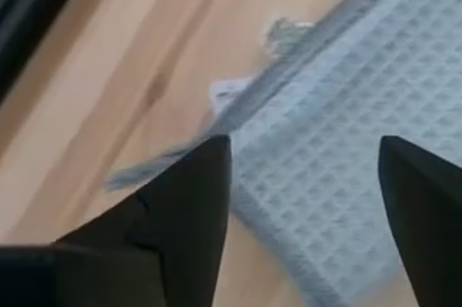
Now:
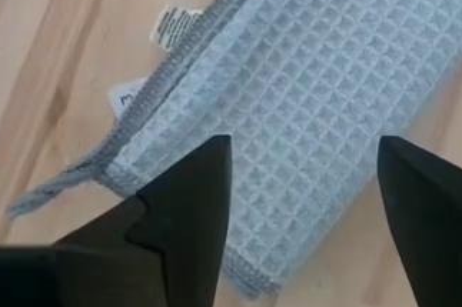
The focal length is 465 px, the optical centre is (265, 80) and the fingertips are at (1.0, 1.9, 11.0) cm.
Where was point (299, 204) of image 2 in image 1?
[384, 229]
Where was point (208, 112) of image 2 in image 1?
[305, 123]
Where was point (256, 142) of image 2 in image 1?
[346, 161]
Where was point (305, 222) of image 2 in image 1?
[387, 247]
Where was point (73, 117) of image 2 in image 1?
[169, 104]
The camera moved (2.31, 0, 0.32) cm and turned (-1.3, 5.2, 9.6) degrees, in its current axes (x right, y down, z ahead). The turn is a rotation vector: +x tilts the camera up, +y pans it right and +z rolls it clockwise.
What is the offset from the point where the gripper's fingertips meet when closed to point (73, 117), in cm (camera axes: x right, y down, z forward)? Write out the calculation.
Match in image 1: (169, 104)
Lens distortion: small
Corrected for the turn = (169, 104) rotated by (1.3, -5.2, -9.6) degrees = (129, 113)
Disparity in x = 129 - 73 = 56 px
Pixels from centre = 129 - 265 = -136 px
Depth = (focal length × move right - pixels from centre × move ahead) / disparity = (465 × 2.31 - (-136) × 0.32) / 56 = (1074.15 - (-43.52)) / 56 = 1117.67 / 56 = 20.0 cm
Right of the camera = (x - centre x) × depth / focal length = (73 - 265) × 20.0 / 465 = -8.3 cm
Down from the camera = (y - centre y) × depth / focal length = (117 - 80) × 20.0 / 465 = 1.6 cm
From the fingertips = (right, down, depth) - fingertips = (-8.3, 1.6, 20.0) - (1.0, 1.9, 11.0) = (-9.3, -0.3, 9.0) cm
Between the fingers? no
